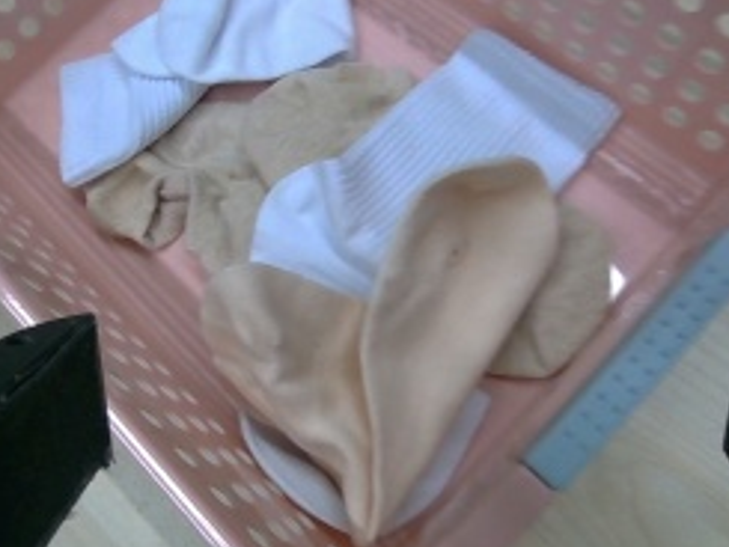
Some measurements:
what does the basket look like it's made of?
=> pink plastic
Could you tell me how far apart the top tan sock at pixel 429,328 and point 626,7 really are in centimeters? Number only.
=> 12.4
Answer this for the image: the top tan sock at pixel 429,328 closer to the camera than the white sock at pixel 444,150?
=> yes
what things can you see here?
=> there are some white and tan socks in a pink basket, a blue strip along its edge, and dark gripper parts at the sides.
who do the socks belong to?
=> can't tell from the photo
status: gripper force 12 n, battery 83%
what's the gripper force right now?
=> the gripper force is 12 n.
